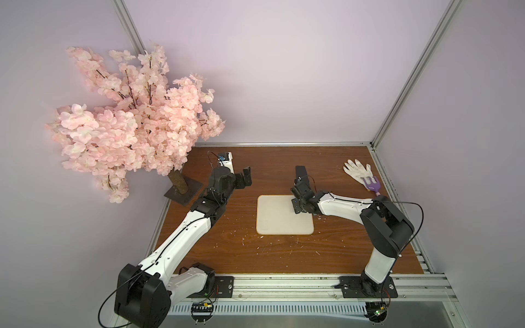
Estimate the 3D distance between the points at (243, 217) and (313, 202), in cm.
39.4
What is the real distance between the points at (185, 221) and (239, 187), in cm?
24.2
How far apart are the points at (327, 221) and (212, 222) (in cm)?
56.5
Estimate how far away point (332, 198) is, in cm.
64.0
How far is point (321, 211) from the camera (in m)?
0.671
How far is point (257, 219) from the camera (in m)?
0.927
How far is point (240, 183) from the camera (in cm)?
72.0
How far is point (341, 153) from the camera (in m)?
1.206
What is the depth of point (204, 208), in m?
0.566
